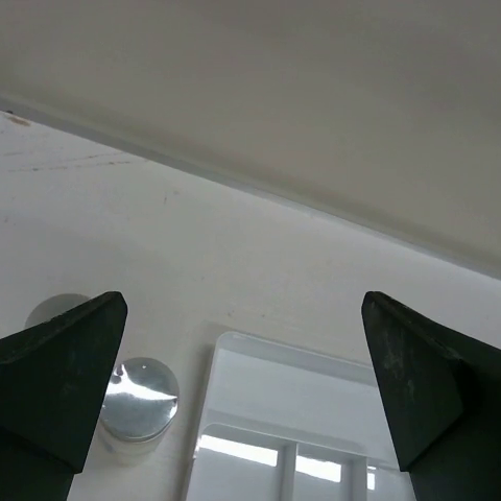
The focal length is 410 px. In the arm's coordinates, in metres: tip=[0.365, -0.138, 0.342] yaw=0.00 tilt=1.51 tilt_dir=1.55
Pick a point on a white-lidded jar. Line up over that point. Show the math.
White-lidded jar: at (139, 411)
Where the gripper would land: (167, 421)
Gap right in the picture ≈ -0.020 m
Gap up in the picture ≈ 0.005 m
Picture right, in the arm's axes = (cos(yaw), sin(yaw)) = (cos(0.00), sin(0.00)) = (1.000, 0.000)
Picture up, in the arm's axes = (-sin(yaw), cos(yaw)) = (0.000, 1.000)
Move = gap right * picture right + gap up * picture up = -0.020 * (1.000, 0.000) + 0.005 * (0.000, 1.000) = (-0.020, 0.005) m
Goal = tip + move = (0.365, -0.138) + (-0.020, 0.005) = (0.345, -0.133) m
Length of the move = sqrt((-0.020)^2 + 0.005^2) = 0.021 m
Lined up before moving (within 0.02 m)? 0.021 >= 0.02, so no
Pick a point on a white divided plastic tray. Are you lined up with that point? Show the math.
White divided plastic tray: at (294, 428)
Where the gripper would land: (167, 421)
Gap right in the picture ≈ 0.159 m
Gap up in the picture ≈ 0.036 m
Picture right, in the arm's axes = (cos(yaw), sin(yaw)) = (cos(0.00), sin(0.00)) = (1.000, 0.000)
Picture up, in the arm's axes = (-sin(yaw), cos(yaw)) = (0.000, 1.000)
Move = gap right * picture right + gap up * picture up = 0.159 * (1.000, 0.000) + 0.036 * (0.000, 1.000) = (0.159, 0.036) m
Goal = tip + move = (0.365, -0.138) + (0.159, 0.036) = (0.524, -0.102) m
Length of the move = sqrt(0.159^2 + 0.036^2) = 0.163 m
Lined up (within 0.02 m)? 0.163 >= 0.02, so no
